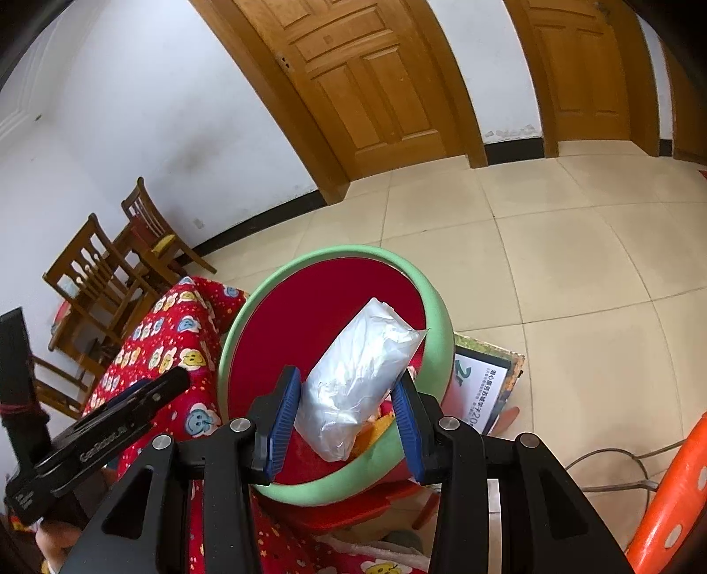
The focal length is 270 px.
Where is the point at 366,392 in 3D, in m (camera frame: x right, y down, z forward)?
(0.007, 0.035, 0.101)

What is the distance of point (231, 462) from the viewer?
5.8 centimetres

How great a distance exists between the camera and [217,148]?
1.384 m

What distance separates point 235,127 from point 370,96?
0.800 meters

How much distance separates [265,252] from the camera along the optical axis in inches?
64.54

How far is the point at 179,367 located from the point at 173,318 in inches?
8.53

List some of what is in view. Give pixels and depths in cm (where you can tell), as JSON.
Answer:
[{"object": "printed board", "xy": [482, 389], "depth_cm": 35.1}, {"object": "basin", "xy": [442, 318], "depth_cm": 17.5}, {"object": "orange stool", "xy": [676, 499]}, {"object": "cable", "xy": [638, 458]}, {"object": "silvery plastic bag", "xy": [358, 367], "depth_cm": 10.4}]

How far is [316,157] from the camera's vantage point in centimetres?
140.9

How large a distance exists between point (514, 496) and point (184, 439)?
0.756 ft

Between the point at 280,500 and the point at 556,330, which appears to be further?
the point at 556,330

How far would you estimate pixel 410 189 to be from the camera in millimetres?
1341

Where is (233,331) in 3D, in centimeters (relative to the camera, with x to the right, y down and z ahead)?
(-13.1, 3.4, 29.6)

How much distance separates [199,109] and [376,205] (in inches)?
48.99

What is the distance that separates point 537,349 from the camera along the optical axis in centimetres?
58.4

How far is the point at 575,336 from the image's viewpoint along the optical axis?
0.543 meters

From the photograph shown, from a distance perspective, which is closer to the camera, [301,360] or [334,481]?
[334,481]

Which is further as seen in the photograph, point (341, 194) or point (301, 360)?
point (341, 194)

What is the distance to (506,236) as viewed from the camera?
0.864 m
